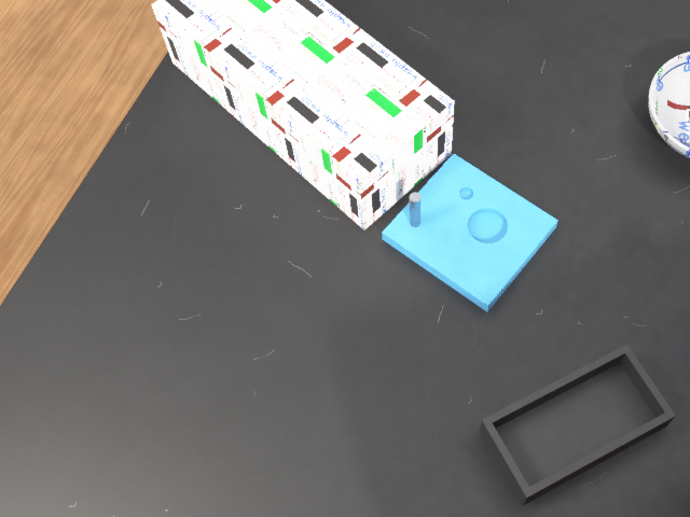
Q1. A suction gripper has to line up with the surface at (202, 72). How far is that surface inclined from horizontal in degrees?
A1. 90

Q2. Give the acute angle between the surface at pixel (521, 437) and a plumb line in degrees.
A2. 90

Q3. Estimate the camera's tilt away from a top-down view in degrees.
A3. 27

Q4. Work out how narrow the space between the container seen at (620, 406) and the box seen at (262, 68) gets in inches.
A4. 6

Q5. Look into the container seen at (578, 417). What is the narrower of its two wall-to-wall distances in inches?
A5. 2

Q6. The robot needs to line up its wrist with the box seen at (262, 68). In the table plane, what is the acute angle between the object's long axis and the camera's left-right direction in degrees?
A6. 46

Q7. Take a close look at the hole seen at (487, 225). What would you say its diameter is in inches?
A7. 1

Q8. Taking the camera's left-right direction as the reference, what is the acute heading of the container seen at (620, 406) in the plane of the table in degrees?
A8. 26

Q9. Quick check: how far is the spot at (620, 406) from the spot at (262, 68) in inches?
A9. 13

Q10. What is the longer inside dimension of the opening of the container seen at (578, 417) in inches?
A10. 4

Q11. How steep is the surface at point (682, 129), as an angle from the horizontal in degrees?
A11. 0

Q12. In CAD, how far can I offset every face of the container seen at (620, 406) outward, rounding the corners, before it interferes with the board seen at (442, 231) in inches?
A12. 3

